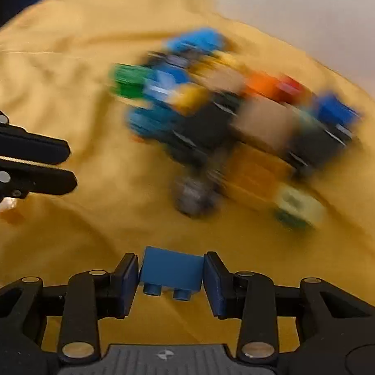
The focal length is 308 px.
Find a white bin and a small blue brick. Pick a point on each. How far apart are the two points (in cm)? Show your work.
White bin: pixel (330, 23), depth ≈ 21.7 cm
Small blue brick: pixel (171, 269), depth ≈ 13.6 cm
Gap in the image plane ≈ 22.9 cm
Depth gap = 21.7 - 13.6 = 8.1 cm
Distance = sqrt(gap in the image plane^2 + depth gap^2) = sqrt(22.9^2 + 8.1^2) = 24.3 cm
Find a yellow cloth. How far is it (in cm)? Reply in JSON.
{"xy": [51, 47], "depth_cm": 30.9}
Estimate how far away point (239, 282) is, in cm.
10.1
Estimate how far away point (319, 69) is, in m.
0.240
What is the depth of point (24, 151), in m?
0.165
